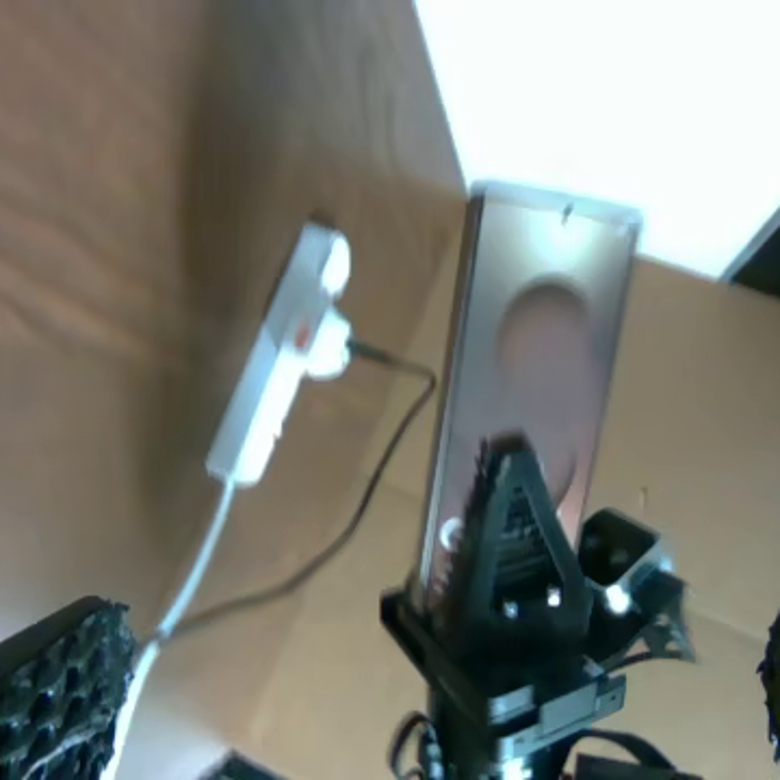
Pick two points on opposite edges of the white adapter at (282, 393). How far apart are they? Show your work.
Actual size ≈ 21.0 cm
Edges: (245, 485), (346, 243)
Apparent size = sqrt((346 - 245)^2 + (485 - 243)^2) = 262 px
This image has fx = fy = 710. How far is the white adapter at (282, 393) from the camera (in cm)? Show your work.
Distance = focal length * actual size / apparent size = 710 * 21.0 / 262 = 56.9 cm
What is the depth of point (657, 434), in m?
0.89
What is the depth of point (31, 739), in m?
0.07
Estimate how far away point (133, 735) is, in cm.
59.3
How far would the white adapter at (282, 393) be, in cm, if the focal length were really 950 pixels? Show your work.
Distance = focal length * actual size / apparent size = 950 * 21.0 / 262 = 76.1 cm
